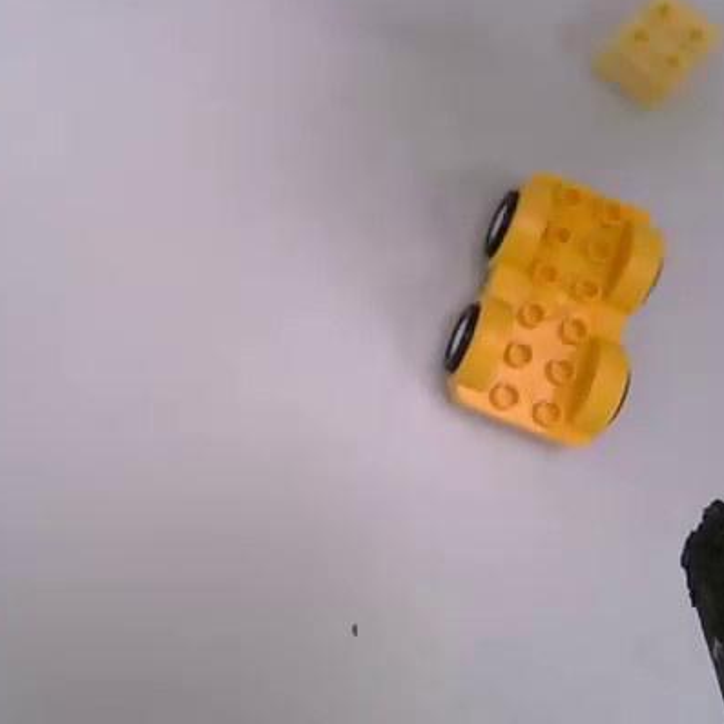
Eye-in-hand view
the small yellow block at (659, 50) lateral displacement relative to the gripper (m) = right 0.139
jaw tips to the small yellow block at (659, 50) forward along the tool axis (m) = 0.229
